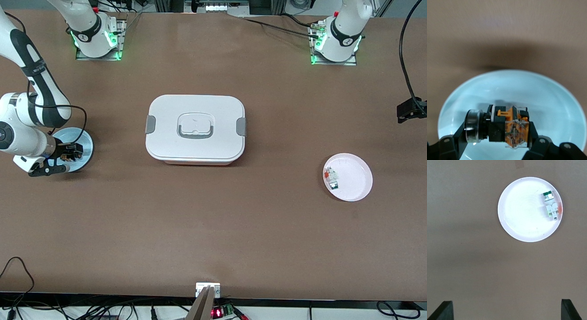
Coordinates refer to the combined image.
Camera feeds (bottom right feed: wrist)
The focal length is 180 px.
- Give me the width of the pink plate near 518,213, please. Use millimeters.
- Approx. 188 millimeters.
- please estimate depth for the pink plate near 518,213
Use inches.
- Approx. 21.2 inches.
